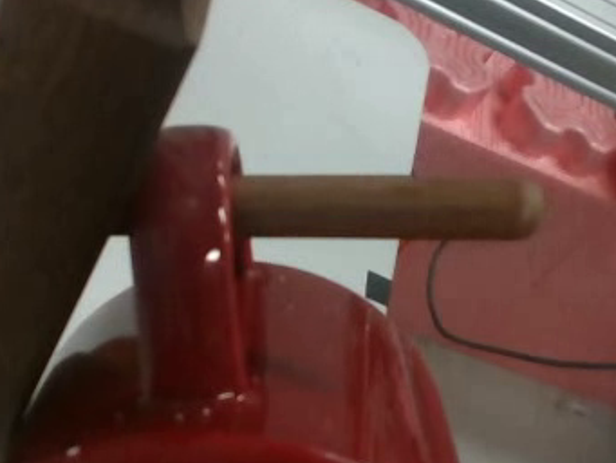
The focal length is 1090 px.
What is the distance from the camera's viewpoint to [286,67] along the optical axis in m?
0.623

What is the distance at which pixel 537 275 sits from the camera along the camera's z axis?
48.38 inches

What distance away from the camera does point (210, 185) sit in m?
0.154

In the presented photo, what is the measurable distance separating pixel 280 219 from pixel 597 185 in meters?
1.012

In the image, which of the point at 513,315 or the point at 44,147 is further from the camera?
the point at 513,315

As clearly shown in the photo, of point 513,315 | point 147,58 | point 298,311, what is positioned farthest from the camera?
point 513,315

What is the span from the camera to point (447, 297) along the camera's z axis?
4.232 feet

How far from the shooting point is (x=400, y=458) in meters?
0.154

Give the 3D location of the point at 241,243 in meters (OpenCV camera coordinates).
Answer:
(-0.010, 0.002, 0.159)

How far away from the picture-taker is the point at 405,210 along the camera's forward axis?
5.89 inches

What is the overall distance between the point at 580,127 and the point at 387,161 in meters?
0.539

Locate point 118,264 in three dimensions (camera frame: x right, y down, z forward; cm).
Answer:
(-8.6, 1.5, 49.6)

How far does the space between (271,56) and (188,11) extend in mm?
498

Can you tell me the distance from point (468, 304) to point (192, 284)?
1162mm

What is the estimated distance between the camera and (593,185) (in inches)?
44.10

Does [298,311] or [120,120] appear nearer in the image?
[120,120]

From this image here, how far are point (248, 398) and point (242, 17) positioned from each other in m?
0.502

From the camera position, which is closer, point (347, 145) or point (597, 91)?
point (347, 145)

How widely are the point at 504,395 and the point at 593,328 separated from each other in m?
0.153

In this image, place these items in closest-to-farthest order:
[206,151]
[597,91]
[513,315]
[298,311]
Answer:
[206,151] < [298,311] < [597,91] < [513,315]

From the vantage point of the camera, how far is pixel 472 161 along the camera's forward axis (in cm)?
111.6

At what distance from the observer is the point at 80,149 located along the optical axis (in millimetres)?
143

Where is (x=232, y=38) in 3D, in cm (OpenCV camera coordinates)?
(-4.2, -10.7, 61.9)
